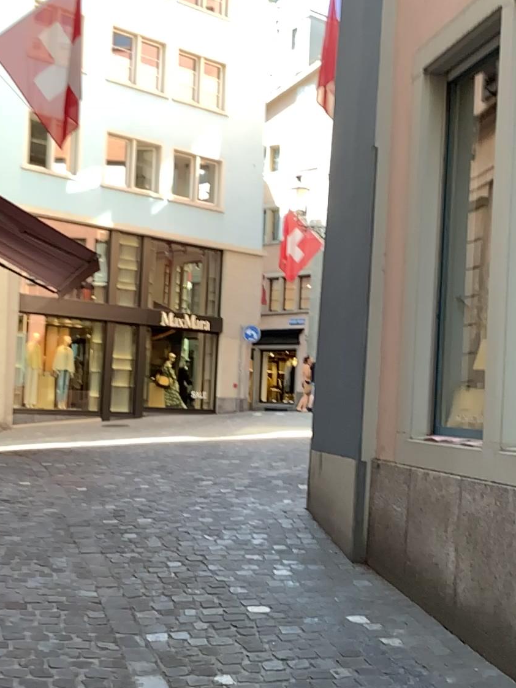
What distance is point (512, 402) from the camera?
4.31 meters

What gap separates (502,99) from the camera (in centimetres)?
444

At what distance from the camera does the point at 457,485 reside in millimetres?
4606

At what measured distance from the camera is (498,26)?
4.58m

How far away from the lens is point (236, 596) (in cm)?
484

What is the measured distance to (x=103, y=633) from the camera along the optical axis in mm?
4163

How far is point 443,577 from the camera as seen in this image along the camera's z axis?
4637 millimetres

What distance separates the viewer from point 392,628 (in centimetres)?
446
